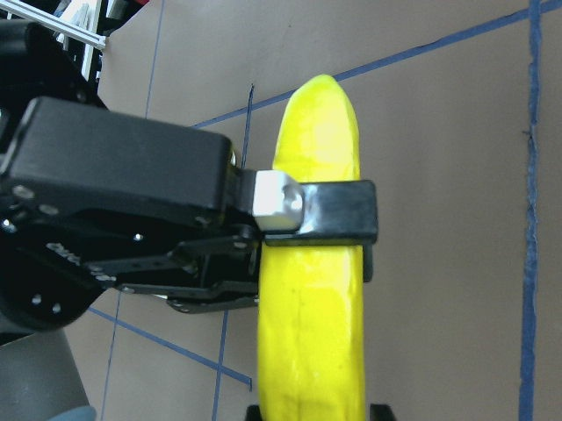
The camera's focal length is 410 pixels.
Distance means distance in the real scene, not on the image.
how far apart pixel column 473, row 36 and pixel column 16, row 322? 423mm
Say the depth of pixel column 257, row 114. 622mm
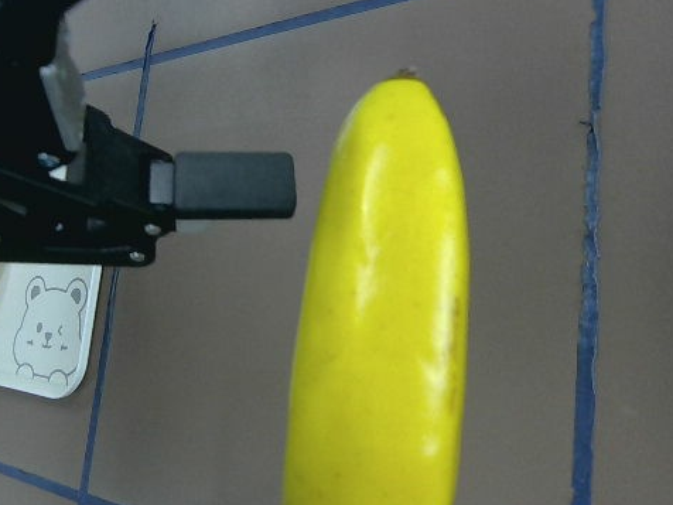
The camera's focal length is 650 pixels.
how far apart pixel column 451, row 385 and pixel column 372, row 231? 33mm
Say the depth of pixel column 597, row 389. 353mm
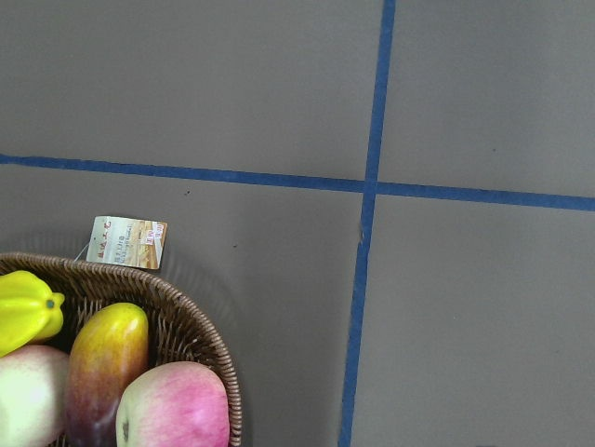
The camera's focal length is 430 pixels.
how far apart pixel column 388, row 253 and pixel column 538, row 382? 145mm
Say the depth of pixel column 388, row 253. 345mm
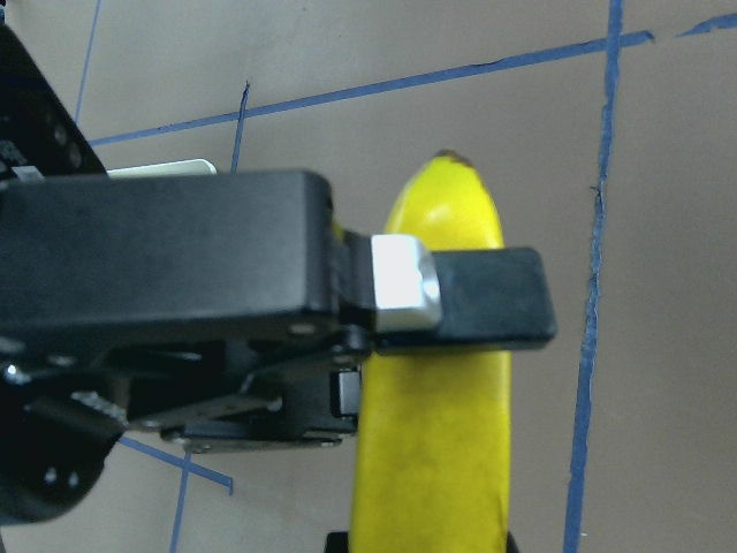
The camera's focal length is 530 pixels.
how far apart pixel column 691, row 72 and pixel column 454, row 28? 199mm
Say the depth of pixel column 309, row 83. 562mm
